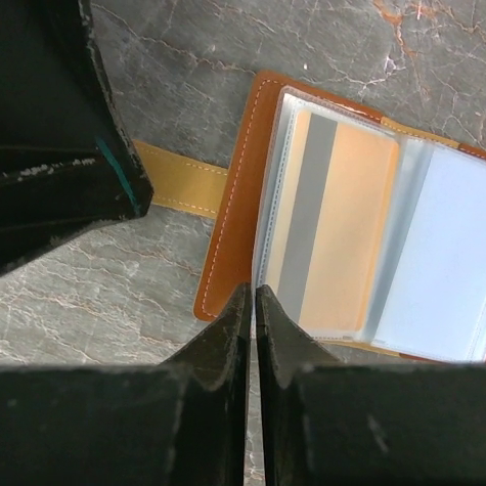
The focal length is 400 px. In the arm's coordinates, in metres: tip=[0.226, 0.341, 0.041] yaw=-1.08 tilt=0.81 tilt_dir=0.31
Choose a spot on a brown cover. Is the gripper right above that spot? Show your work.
Brown cover: at (229, 260)
Spot straight below the gripper: (243, 284)
Offset right in the image: about -0.005 m
Offset up in the image: about 0.010 m
Image right, in the arm's axes = (cos(yaw), sin(yaw)) = (cos(-1.08), sin(-1.08)) = (0.471, -0.882)
Image up, in the arm's axes = (-sin(yaw), cos(yaw)) = (0.882, 0.471)
Move = offset right * image right + offset up * image up = -0.005 * (0.471, -0.882) + 0.010 * (0.882, 0.471) = (0.006, 0.009) m
Goal = tip + move = (0.226, 0.341) + (0.006, 0.009) = (0.232, 0.350) m
Length of the move = sqrt(0.006^2 + 0.009^2) = 0.011 m
Lined up (within 0.02 m)? 0.011 < 0.02, so yes
